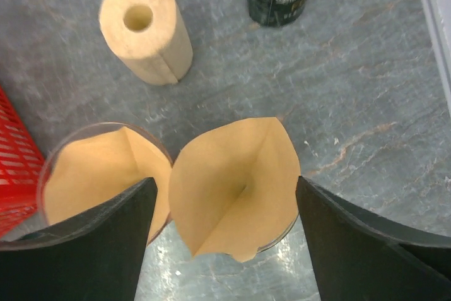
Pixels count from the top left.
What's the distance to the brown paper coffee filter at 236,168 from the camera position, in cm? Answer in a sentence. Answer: The brown paper coffee filter at 236,168 is at a depth of 26.8 cm.
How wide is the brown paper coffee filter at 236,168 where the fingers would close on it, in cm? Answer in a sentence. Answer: The true width of the brown paper coffee filter at 236,168 is 10.3 cm.
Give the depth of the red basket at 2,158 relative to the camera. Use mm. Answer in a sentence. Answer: Looking through the camera, the red basket at 2,158 is about 351 mm away.
